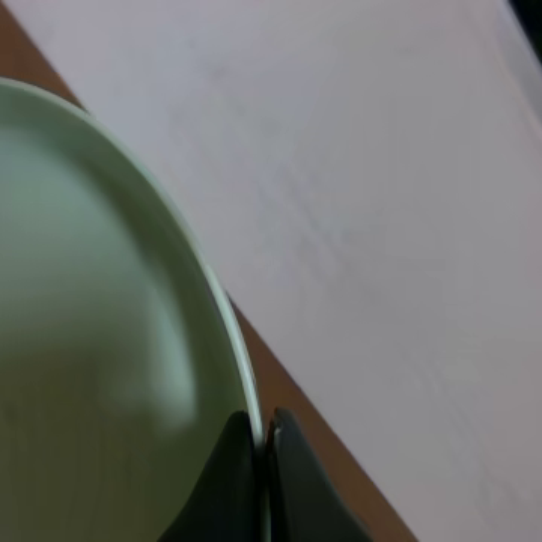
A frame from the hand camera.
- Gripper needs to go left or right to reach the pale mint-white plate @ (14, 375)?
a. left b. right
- a
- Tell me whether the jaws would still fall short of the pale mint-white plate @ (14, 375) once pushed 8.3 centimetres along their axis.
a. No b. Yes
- a
